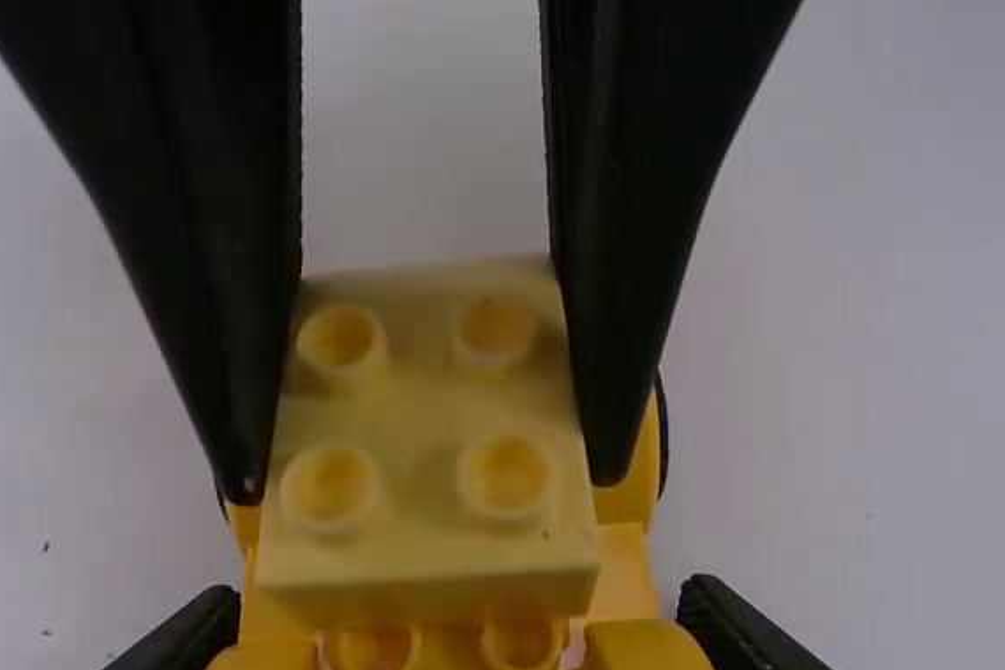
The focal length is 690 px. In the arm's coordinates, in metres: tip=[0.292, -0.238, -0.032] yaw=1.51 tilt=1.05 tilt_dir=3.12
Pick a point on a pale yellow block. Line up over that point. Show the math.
Pale yellow block: pixel (416, 466)
Spot straight below the gripper: (461, 621)
Gap right in the picture ≈ -0.002 m
Gap up in the picture ≈ 0.007 m
Picture right, in the arm's axes = (cos(yaw), sin(yaw)) = (cos(1.51), sin(1.51)) = (0.061, 0.998)
Picture up, in the arm's axes = (-sin(yaw), cos(yaw)) = (-0.998, 0.061)
Move = gap right * picture right + gap up * picture up = -0.002 * (0.061, 0.998) + 0.007 * (-0.998, 0.061) = (-0.007, -0.002) m
Target = tip + move = (0.292, -0.238) + (-0.007, -0.002) = (0.285, -0.240) m
Length of the move = sqrt((-0.007)^2 + (-0.002)^2) = 0.007 m
Lined up already (within 0.02 m)? 0.007 < 0.02, so yes
